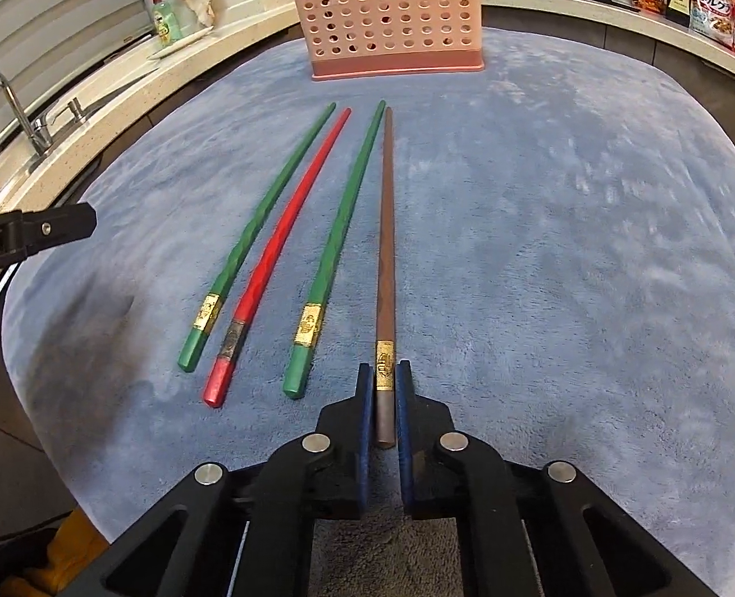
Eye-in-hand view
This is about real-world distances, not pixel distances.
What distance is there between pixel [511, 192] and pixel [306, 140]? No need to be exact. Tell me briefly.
The distance is about 15 centimeters.

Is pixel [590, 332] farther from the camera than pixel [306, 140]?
no

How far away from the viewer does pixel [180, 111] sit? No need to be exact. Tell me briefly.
Close to 38 centimeters.

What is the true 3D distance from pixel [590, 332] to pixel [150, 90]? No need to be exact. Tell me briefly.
My estimate is 59 centimeters.

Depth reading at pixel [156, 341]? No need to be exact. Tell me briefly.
Its depth is about 16 centimeters.

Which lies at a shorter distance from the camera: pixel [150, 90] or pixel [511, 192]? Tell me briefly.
That's pixel [511, 192].

